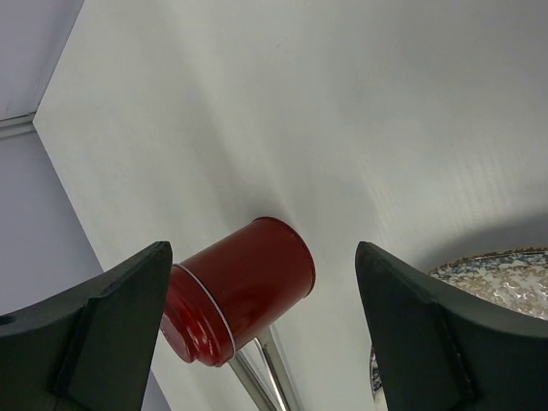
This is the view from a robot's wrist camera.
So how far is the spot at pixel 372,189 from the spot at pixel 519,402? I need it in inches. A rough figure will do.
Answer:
8
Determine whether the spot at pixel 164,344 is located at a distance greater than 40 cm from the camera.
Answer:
Yes.
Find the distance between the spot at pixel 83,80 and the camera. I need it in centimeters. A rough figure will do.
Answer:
50
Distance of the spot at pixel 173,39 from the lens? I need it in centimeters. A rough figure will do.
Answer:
35
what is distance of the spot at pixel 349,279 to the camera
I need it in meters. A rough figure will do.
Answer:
0.30
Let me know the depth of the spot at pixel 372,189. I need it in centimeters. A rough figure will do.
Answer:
26
